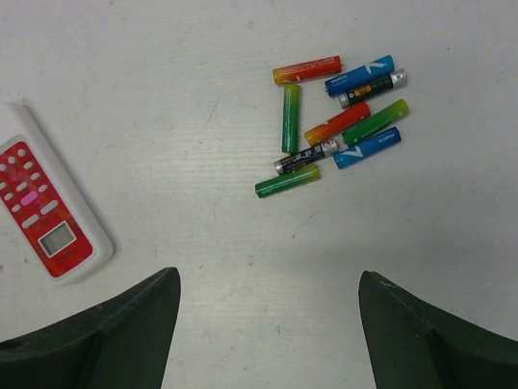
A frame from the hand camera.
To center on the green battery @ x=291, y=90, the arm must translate right.
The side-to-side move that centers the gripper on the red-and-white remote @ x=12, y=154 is 18.3 cm to the left.
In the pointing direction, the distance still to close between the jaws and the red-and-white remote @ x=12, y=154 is 13.0 cm.
